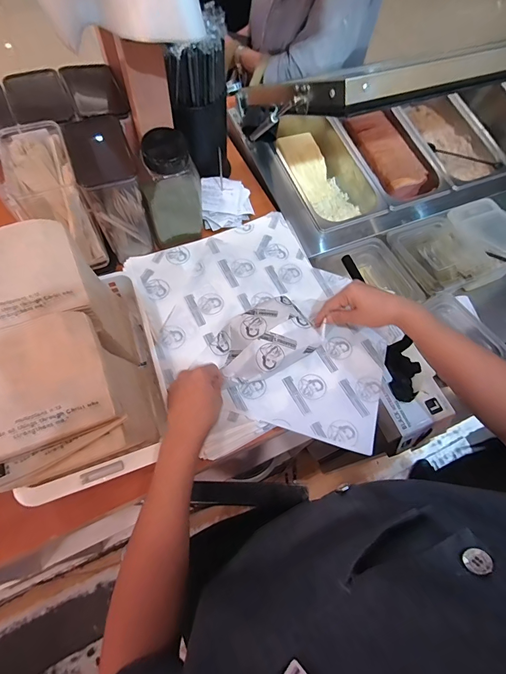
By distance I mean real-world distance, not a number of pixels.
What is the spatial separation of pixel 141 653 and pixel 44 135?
24.96 inches

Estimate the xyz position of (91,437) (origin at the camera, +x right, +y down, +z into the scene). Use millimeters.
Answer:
(-173, 108, 369)

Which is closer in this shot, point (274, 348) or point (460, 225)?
point (274, 348)

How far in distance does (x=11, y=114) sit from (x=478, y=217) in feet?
2.855

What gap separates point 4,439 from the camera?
0.999 feet

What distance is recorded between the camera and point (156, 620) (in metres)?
0.301

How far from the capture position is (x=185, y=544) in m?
0.345

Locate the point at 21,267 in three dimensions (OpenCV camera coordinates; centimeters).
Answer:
(-25.1, -7.6, 37.5)

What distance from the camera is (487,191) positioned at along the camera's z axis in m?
0.783

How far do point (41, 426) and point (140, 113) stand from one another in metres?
0.430

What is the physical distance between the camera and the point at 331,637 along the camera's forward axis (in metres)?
0.213

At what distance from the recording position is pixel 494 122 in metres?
0.945

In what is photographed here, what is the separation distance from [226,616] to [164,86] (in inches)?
23.60

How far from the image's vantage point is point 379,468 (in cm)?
132.1

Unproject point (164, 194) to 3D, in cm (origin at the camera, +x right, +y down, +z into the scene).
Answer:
(-14.8, -23.9, 57.7)

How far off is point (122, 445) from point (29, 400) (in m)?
0.106

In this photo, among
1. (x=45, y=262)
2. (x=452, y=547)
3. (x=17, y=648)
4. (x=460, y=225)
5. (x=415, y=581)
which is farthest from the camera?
(x=17, y=648)

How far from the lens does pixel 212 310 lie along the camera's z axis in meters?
0.573

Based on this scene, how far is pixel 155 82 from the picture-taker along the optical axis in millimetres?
460

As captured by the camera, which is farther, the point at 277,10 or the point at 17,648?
the point at 17,648

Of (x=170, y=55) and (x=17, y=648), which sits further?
(x=17, y=648)

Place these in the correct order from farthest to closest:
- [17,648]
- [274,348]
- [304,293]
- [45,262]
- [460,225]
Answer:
1. [17,648]
2. [460,225]
3. [304,293]
4. [274,348]
5. [45,262]

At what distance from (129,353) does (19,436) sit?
0.684ft
